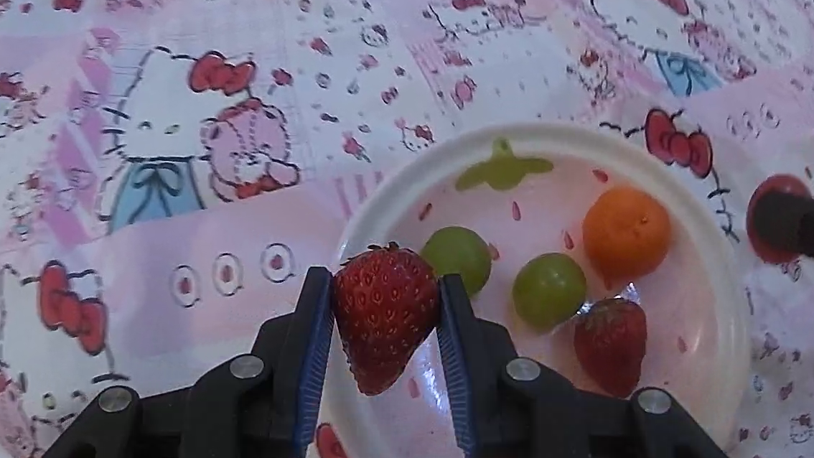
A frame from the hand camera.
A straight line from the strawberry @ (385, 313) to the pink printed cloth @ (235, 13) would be 24.3 cm long.
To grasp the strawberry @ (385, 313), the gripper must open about 2.6 cm.
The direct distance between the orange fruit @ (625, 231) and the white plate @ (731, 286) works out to 7.0 cm.
